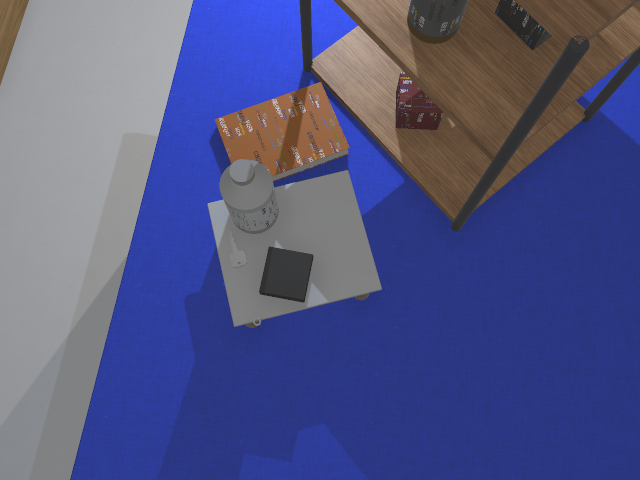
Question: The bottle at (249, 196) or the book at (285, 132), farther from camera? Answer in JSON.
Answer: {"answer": "book"}

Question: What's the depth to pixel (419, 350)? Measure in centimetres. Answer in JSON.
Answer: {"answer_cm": 97.1}

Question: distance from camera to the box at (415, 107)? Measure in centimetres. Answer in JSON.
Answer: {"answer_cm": 99.4}

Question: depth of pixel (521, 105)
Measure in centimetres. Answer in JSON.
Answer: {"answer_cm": 78.9}

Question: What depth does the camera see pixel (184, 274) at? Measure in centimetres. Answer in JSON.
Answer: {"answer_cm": 100.4}

